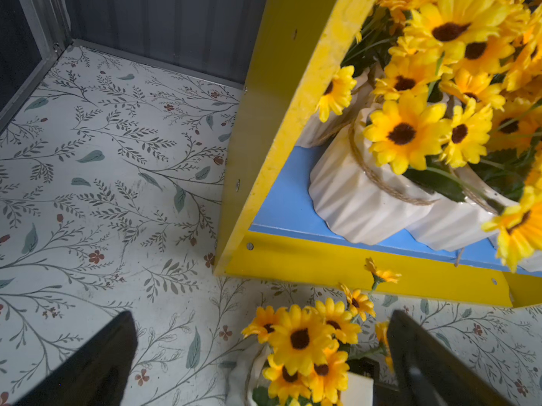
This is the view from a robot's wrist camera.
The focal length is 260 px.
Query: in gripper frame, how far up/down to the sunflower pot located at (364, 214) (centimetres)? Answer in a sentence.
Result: Move the gripper 2.5cm down.
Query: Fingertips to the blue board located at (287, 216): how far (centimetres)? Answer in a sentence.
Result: It's 13.1cm.
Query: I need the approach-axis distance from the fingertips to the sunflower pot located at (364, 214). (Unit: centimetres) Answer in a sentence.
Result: It's 10.1cm.
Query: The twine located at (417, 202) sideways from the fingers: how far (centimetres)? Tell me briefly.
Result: 10.9cm to the right.
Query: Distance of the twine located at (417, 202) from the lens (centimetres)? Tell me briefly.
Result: Approximately 17.9cm.
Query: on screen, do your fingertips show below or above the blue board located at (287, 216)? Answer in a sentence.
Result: In the photo, the fingertips are below the blue board located at (287, 216).
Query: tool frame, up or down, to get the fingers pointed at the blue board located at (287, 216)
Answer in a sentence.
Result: Move down.
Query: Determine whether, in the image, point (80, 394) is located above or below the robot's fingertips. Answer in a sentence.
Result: In the image, point (80, 394) is below the robot's fingertips.
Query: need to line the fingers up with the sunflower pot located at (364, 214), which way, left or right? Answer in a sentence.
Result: That's right.
